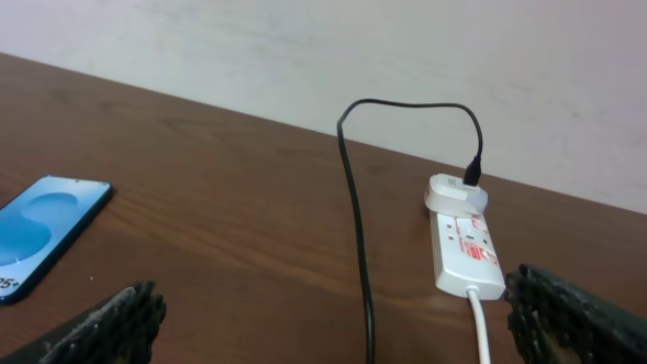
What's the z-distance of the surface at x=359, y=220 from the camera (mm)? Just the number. 427
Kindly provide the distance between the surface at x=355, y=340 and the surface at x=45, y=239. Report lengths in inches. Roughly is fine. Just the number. 11
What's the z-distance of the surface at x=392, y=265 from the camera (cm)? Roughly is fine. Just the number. 37
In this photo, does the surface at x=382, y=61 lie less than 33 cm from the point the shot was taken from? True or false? False.
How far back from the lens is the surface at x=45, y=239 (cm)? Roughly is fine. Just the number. 30
